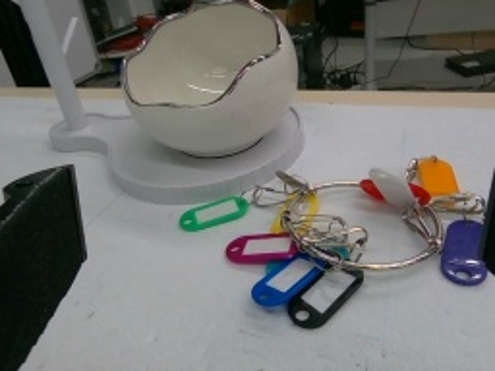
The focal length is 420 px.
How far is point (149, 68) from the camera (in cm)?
34.4
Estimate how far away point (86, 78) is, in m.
2.477
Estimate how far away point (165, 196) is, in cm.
30.4
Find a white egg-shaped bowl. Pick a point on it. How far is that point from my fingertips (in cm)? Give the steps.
Where the fingertips would meet: at (268, 188), depth ~ 11.2 cm
White egg-shaped bowl: at (211, 68), depth ~ 36.8 cm
Forward = object depth - fingertip depth = 36.8 - 11.2 = 25.6 cm
Right of the fingertips ~ -3.0 cm
Down from the fingertips ~ -9.0 cm
Straight-line distance = sqrt(forward**2 + right**2 + down**2) = sqrt(25.6**2 + (-3.0)**2 + (-9.0)**2) = 27.3 cm
